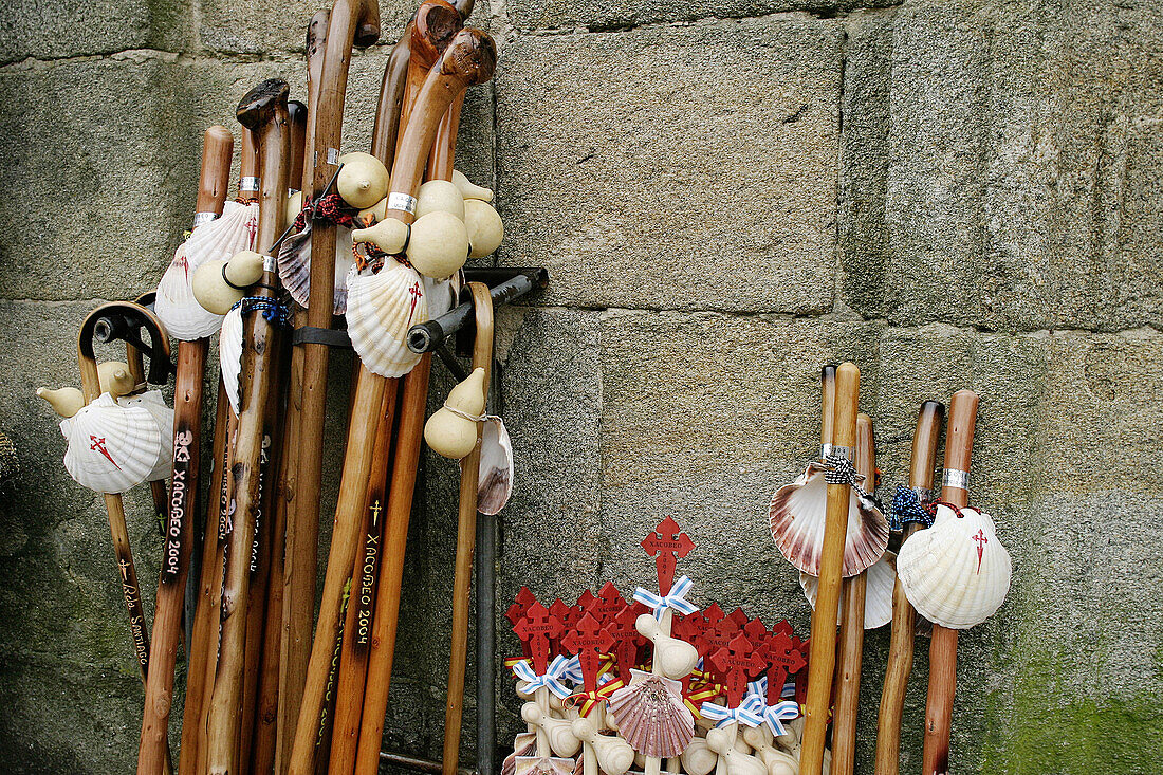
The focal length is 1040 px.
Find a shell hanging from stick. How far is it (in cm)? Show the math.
Position in the image: (195, 257)
Endpoints: (167, 331), (240, 205)
Size in the image = √((240 − 167)² + (331 − 205)²) = 146 px
Physical size ≈ 15.0 cm
Distance = focal length × physical size ÷ size in the image = 1040 × 15.0 ÷ 146 = 106.8 cm
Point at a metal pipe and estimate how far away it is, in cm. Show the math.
Position in the image: (464, 311)
Endpoints: (408, 346), (541, 268)
Size in the image = √((541 − 408)² + (346 − 268)²) = 154 px
Physical size ≈ 14.2 cm
Distance = focal length × physical size ÷ size in the image = 1040 × 14.2 ÷ 154 = 95.9 cm
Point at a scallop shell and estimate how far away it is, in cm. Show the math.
Position in the image: (955, 569)
Endpoints: (949, 627), (962, 509)
Size in the image = √((962 − 949)² + (627 − 509)²) = 119 px
Physical size ≈ 10.4 cm
Distance = focal length × physical size ÷ size in the image = 1040 × 10.4 ÷ 119 = 90.9 cm
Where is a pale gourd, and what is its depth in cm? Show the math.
Position in the image: (453, 423)
Endpoints: (450, 458), (474, 369)
Size in the image = √((474 − 450)² + (458 − 369)²) = 92 px
Physical size ≈ 8.3 cm
Distance = focal length × physical size ÷ size in the image = 1040 × 8.3 ÷ 92 = 93.8 cm
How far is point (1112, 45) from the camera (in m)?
0.968
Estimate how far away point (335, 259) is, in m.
1.034
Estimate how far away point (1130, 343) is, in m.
0.974
